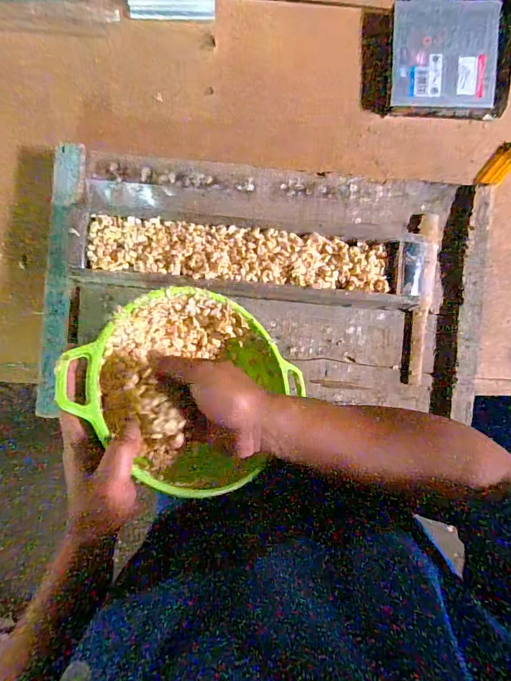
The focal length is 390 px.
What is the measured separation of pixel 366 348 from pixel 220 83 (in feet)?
1.36

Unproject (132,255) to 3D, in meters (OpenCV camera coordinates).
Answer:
(-0.145, -0.100, 0.465)

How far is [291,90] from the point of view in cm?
54.4

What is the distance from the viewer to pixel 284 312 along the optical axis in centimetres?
51.9

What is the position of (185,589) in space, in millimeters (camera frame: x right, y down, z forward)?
(-61, 217, 336)

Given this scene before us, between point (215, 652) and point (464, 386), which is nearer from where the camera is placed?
point (215, 652)

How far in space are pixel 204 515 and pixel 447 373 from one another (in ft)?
1.15

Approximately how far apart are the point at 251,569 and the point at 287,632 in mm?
57

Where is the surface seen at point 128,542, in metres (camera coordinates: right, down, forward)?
(-0.109, 0.174, 0.334)

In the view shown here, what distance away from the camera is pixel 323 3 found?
1.812 feet

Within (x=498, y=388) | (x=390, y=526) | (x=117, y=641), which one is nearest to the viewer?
(x=117, y=641)

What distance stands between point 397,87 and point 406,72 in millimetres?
21

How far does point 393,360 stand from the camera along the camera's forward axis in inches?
20.25

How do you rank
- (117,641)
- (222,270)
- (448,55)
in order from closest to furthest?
(117,641) → (222,270) → (448,55)

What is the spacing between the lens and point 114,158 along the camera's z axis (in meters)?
0.50

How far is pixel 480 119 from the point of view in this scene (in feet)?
1.75

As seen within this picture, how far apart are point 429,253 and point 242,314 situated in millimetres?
248

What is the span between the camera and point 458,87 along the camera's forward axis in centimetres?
51.5

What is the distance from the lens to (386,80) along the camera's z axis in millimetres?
534

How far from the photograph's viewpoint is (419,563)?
1.073 feet

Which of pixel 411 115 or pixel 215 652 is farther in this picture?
pixel 411 115

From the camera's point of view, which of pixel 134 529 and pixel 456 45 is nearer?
pixel 134 529

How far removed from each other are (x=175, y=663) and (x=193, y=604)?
0.04 metres
